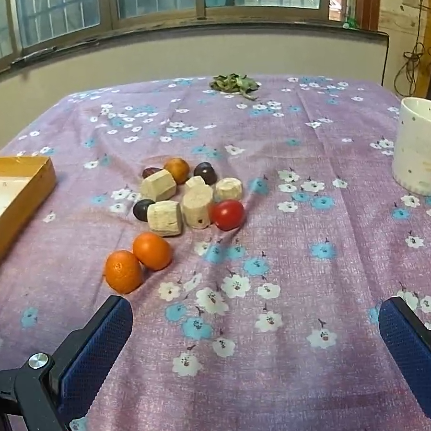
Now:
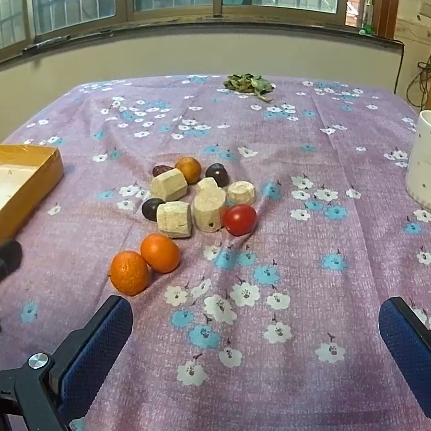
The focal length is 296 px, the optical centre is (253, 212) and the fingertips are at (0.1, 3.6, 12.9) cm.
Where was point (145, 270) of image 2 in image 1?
[138, 268]
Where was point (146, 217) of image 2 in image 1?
[138, 218]
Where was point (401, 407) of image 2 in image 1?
[396, 390]
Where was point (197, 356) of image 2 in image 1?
[191, 348]
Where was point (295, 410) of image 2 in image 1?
[289, 396]
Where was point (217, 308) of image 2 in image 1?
[209, 300]
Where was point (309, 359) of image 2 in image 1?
[302, 345]
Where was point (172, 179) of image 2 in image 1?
[161, 180]
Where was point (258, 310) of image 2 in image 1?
[249, 300]
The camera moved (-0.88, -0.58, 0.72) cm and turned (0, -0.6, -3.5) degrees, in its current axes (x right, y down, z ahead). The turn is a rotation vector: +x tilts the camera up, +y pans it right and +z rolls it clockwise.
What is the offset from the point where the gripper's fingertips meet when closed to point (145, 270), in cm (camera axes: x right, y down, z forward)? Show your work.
In image 1: (138, 268)
Lens distortion: small
Without the rotation = (138, 268) rotated by (0, 0.6, 3.5) degrees = (138, 261)
Parallax in y = 261 - 270 = -9 px, too small to triangulate
Depth by eye ~ 21.9 cm
Right of the camera ~ -8.5 cm
Down from the camera ~ 4.6 cm
From the fingertips = (right, down, depth) - fingertips = (-8.5, 4.6, 21.9) - (0.1, 3.6, 12.9) = (-8.6, 1.0, 9.0) cm
Between the fingers? no
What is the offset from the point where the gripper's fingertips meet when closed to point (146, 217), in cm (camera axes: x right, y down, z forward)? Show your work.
In image 1: (138, 218)
Lens distortion: small
Without the rotation = (138, 218) rotated by (0, 0.6, 3.5) degrees = (141, 211)
Parallax in y = 211 - 217 = -6 px, too small to triangulate
Depth by eye ~ 28.9 cm
Right of the camera ~ -10.9 cm
Down from the camera ~ 0.6 cm
From the fingertips = (right, down, depth) - fingertips = (-10.9, 0.6, 28.9) - (0.1, 3.6, 12.9) = (-11.0, -3.0, 16.0) cm
Between the fingers? no
